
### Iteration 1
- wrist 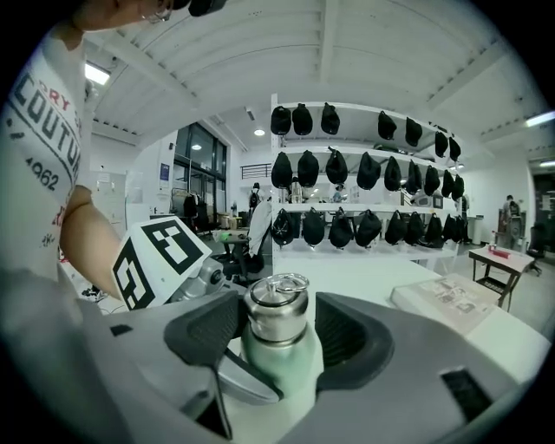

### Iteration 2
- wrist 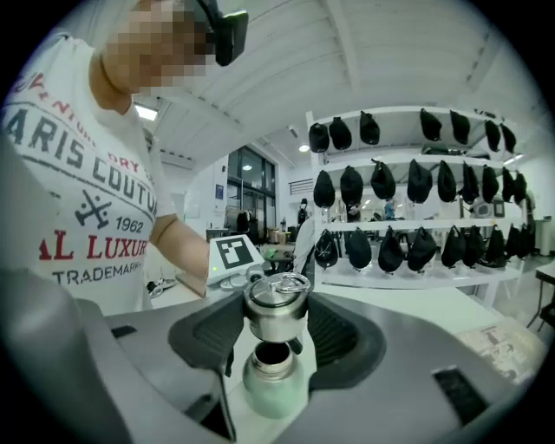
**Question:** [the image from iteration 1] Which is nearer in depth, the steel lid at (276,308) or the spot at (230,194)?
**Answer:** the steel lid at (276,308)

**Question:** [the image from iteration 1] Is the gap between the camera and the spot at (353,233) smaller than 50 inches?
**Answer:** yes

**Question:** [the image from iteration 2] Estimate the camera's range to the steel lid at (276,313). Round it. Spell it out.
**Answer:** four inches

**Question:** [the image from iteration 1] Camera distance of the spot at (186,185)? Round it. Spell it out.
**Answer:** one hundred fifty-five inches

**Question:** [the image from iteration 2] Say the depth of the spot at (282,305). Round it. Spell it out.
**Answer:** four inches

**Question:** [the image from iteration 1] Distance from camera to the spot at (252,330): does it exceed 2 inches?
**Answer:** yes

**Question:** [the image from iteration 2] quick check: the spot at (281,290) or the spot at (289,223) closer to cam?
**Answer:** the spot at (281,290)

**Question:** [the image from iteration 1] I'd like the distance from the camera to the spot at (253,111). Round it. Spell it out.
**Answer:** one hundred fifty-two inches

